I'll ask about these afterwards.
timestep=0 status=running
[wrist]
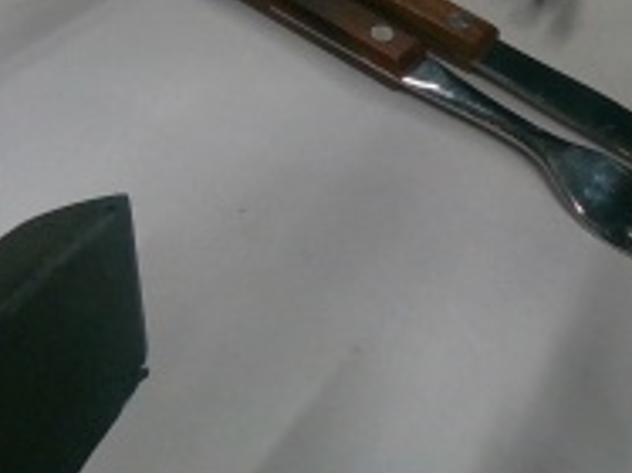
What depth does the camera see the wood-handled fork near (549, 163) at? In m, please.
The wood-handled fork near (549, 163) lies at roughly 0.167 m from the camera.
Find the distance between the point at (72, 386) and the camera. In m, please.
The depth at the point at (72, 386) is 0.081 m.
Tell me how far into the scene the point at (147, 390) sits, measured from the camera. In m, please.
The z-distance from the camera to the point at (147, 390) is 0.140 m.
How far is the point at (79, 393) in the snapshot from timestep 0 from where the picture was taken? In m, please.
The depth of the point at (79, 393) in the snapshot from timestep 0 is 0.083 m.
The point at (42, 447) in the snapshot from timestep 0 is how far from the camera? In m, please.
The point at (42, 447) in the snapshot from timestep 0 appears at a camera distance of 0.077 m.
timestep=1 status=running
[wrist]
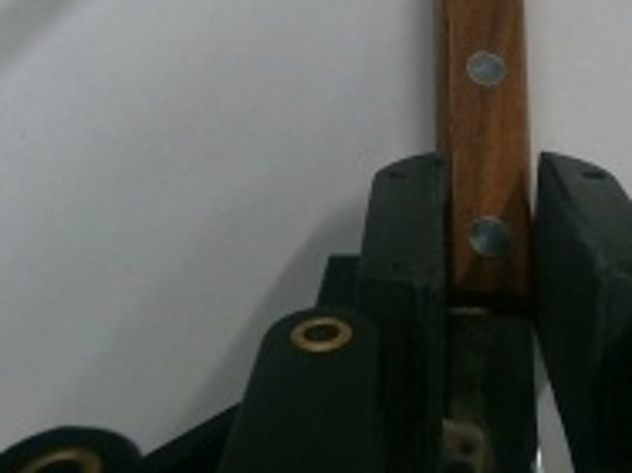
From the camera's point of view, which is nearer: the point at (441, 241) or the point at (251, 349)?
Measured from the camera, the closer of the point at (441, 241) and the point at (251, 349) is the point at (441, 241).
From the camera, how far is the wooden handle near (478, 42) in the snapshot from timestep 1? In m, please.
Looking through the camera, the wooden handle near (478, 42) in the snapshot from timestep 1 is about 0.101 m away.
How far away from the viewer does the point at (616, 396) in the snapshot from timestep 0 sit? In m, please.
The z-distance from the camera to the point at (616, 396) in the snapshot from timestep 0 is 0.140 m.
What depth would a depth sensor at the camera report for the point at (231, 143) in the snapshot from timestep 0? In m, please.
The distance between the lens and the point at (231, 143) in the snapshot from timestep 0 is 0.173 m.
